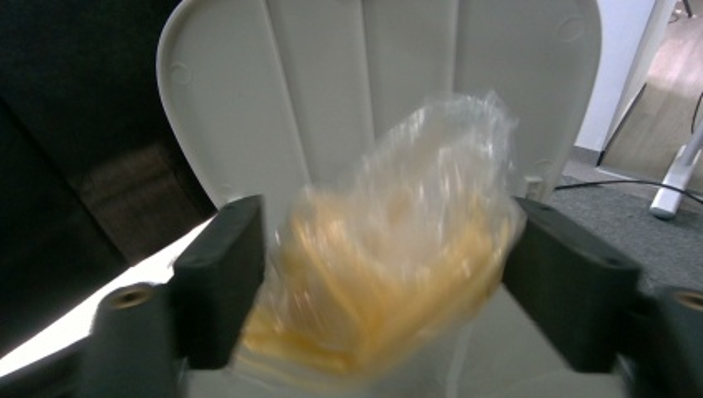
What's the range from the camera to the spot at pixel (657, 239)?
48.0 in
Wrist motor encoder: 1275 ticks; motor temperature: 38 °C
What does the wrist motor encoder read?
1275 ticks
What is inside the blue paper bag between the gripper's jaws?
The bag isn't blue paper but clear plastic, and it holds something yellowish.
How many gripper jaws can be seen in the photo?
Two gripper jaws can be seen.
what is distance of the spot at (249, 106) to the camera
5.8 in
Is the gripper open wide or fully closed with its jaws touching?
The gripper's jaws are apart, not touching each other.
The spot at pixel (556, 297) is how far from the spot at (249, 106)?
4.9 in
